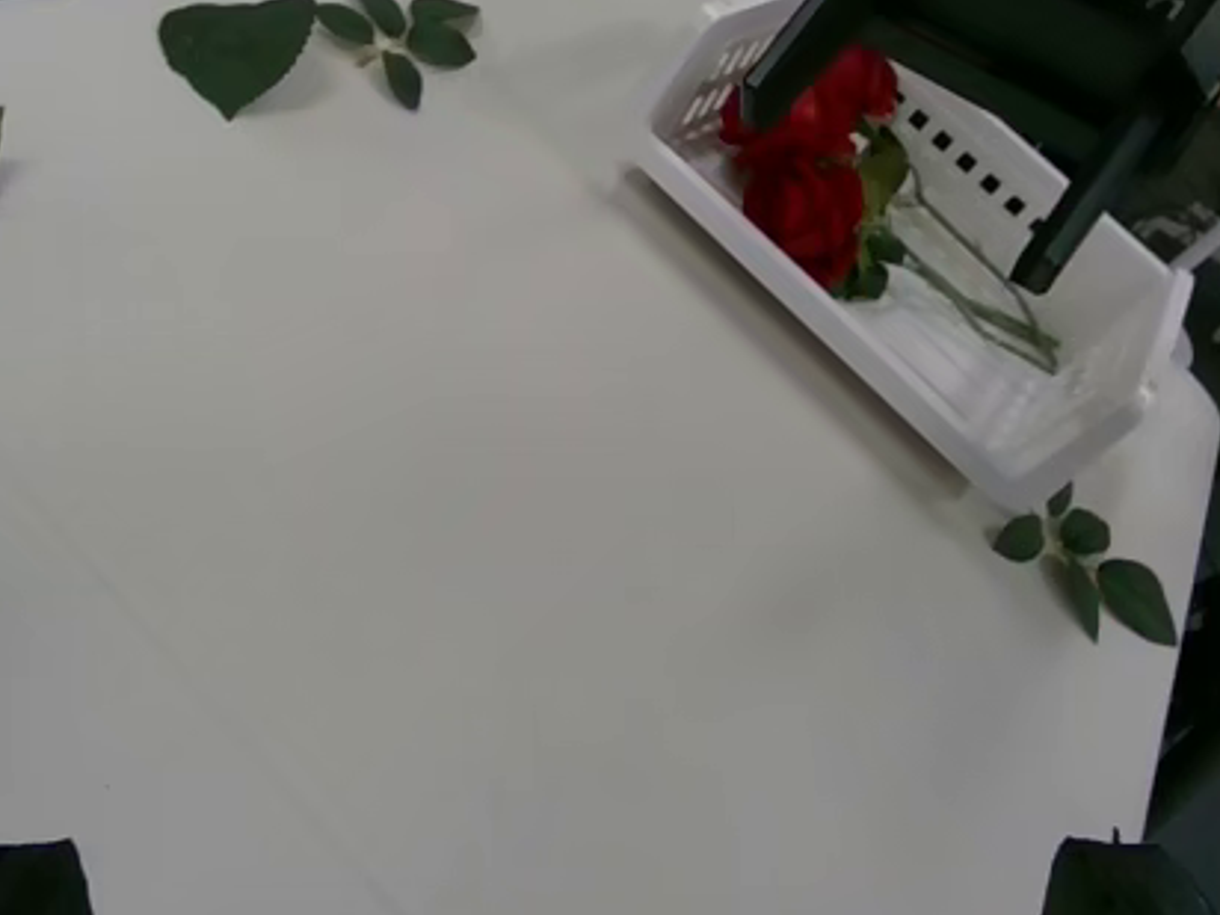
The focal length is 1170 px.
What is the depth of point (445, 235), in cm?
65.4
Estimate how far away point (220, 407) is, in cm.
50.1
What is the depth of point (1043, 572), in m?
0.725
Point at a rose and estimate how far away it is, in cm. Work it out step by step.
Location: (821, 217)
Edges: (765, 161), (857, 245)
Apparent span = sqrt((857 - 765)^2 + (245 - 161)^2) = 125 px
Actual span: about 8.3 cm
Depth = focal length * actual span / apparent span = 1170 * 8.3 / 125 = 77.7 cm
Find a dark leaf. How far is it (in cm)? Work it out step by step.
Location: (229, 57)
Edges: (176, 67), (299, 52)
Apparent span = sqrt((299 - 176)^2 + (67 - 52)^2) = 124 px
Actual span: about 6.7 cm
Depth = focal length * actual span / apparent span = 1170 * 6.7 / 124 = 63.2 cm
